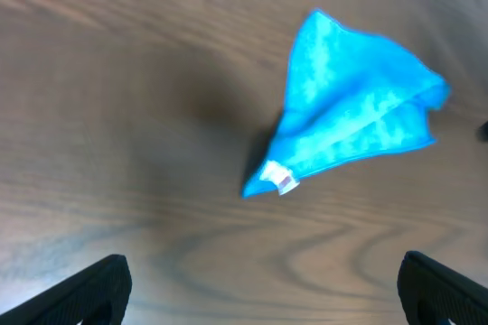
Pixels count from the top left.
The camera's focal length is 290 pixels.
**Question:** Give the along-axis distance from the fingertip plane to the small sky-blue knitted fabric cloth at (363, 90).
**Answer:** 10.4 in

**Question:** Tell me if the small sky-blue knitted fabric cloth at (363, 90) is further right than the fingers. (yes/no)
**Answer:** yes

